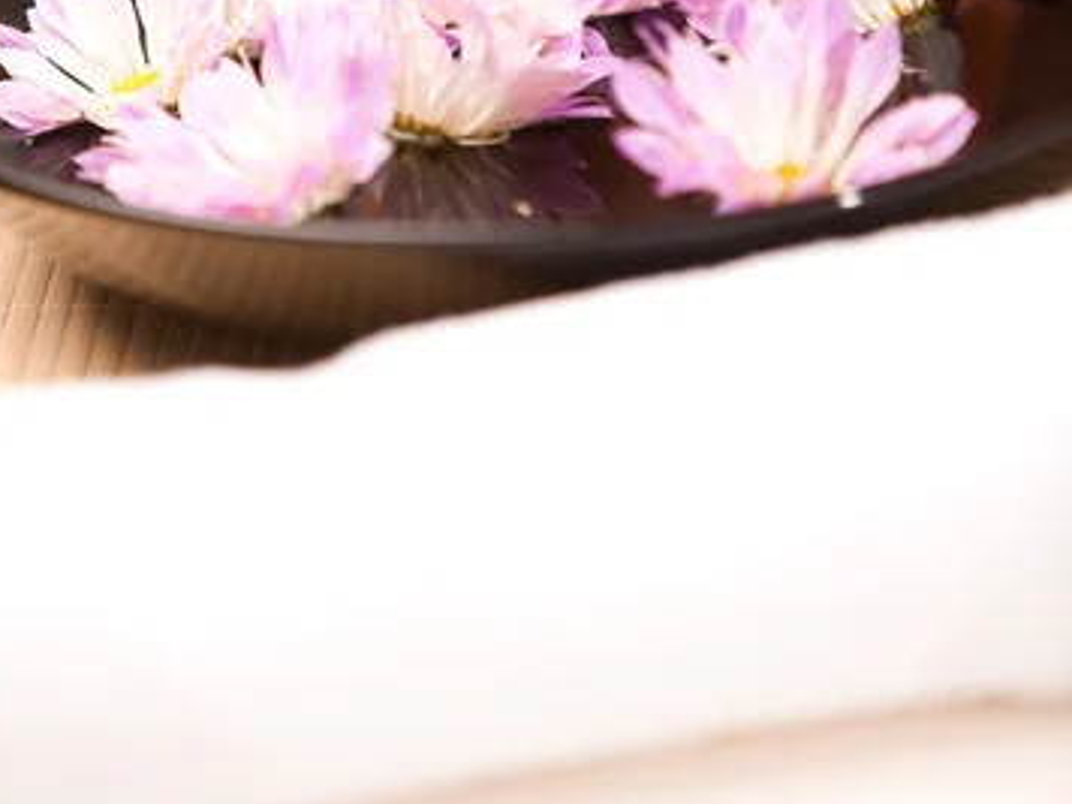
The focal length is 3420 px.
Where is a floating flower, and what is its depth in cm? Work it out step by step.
Position in the image: (781, 106)
Edge pixels: (618, 103), (971, 109)
Apparent size = √((971 − 618)² + (109 − 103)²) = 353 px
Real size ≈ 6.3 cm
Distance from the camera = focal length × real size / apparent size = 3420 × 6.3 / 353 = 61.0 cm
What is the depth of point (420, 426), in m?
0.54
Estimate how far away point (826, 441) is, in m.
0.53
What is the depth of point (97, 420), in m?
0.55
